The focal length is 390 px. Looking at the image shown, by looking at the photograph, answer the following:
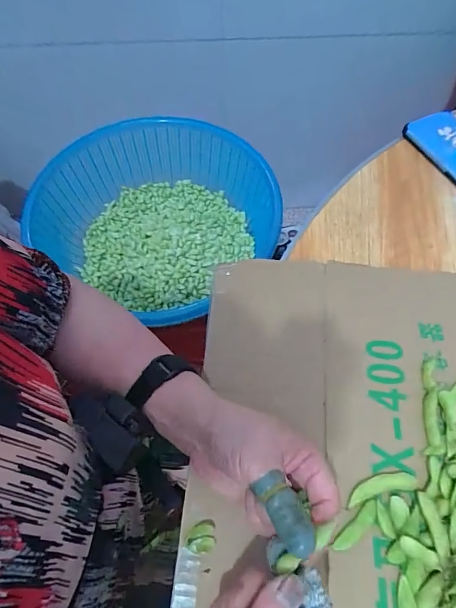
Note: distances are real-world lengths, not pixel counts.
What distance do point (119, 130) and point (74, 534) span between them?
2.064 ft

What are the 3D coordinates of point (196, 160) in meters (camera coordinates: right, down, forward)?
(-0.059, -0.268, 0.736)

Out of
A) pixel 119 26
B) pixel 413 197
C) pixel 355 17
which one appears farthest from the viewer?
pixel 355 17

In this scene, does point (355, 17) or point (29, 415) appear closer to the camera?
point (29, 415)

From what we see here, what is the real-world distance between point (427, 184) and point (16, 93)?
884 millimetres

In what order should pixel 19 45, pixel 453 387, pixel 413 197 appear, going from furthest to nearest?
pixel 19 45, pixel 413 197, pixel 453 387

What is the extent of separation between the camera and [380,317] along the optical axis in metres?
0.392

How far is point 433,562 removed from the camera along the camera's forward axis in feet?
0.962

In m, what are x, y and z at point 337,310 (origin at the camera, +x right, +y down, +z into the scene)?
(0.109, 0.006, 0.394)

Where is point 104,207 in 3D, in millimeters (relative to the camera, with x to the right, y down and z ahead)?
(-240, -188, 765)

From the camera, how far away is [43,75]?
2.657 ft

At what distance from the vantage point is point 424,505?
315 mm

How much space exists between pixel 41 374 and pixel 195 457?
5.30 inches

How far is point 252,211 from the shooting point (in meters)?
0.784

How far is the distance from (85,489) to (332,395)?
23.6 cm

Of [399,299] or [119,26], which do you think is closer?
[399,299]

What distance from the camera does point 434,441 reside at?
33.6cm

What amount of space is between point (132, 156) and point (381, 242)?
505 mm

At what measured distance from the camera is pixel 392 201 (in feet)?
1.541

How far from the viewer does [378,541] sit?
0.311 m

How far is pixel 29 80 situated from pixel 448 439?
0.986m

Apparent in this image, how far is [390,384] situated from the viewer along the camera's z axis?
36.7 centimetres

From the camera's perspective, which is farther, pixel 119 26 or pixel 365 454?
pixel 119 26
